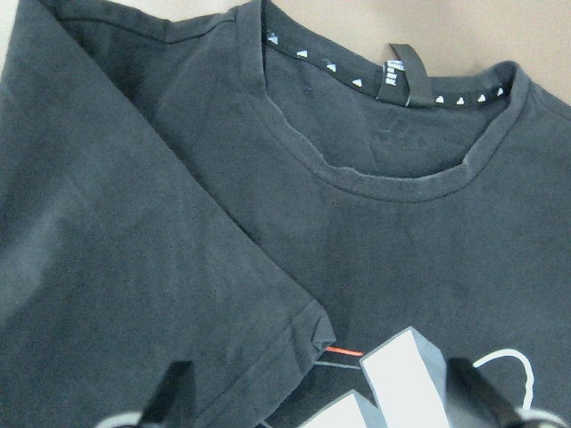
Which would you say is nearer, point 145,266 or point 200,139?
point 145,266

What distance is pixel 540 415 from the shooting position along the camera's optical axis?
0.245 metres

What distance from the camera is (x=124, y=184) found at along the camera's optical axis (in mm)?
233

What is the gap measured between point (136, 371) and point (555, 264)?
280 mm

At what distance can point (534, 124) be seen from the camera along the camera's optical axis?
1.081ft

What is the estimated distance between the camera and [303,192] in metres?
0.263

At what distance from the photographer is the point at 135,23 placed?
275mm

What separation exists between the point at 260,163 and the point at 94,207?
99 mm

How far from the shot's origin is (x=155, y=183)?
0.238 metres

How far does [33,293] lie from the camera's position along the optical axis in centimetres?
20.2

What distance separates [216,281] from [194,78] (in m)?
0.135

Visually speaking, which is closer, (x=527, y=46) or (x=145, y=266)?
(x=145, y=266)

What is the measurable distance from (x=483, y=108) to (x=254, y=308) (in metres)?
0.241

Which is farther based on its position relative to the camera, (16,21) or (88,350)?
(16,21)

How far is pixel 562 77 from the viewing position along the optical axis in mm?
374

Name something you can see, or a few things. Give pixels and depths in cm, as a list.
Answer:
- collar [393,182]: 27.9 cm

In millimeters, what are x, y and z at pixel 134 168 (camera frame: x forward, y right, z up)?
(237, -87, 27)

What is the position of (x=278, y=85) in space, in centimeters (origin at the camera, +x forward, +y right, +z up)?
(28.5, -0.5, 9.0)
